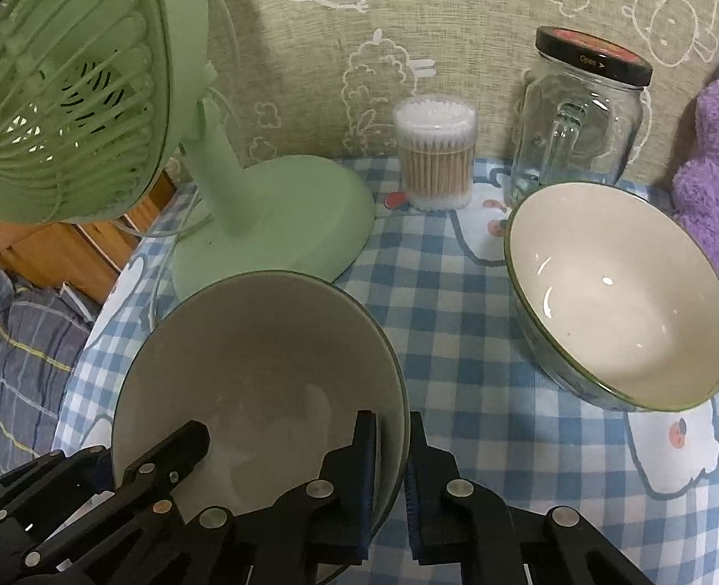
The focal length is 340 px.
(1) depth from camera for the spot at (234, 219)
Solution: Approximately 23.4 cm.
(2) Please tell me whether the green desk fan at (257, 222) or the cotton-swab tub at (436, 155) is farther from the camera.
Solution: The green desk fan.
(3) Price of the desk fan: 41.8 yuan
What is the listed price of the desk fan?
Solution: The desk fan is listed at 41.8 yuan.
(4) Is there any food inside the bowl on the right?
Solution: No, it is empty.
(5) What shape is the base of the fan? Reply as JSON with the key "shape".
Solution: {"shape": "round"}
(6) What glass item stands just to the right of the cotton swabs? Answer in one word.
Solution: Jar
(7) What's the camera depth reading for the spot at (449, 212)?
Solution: Approximately 24.1 cm.
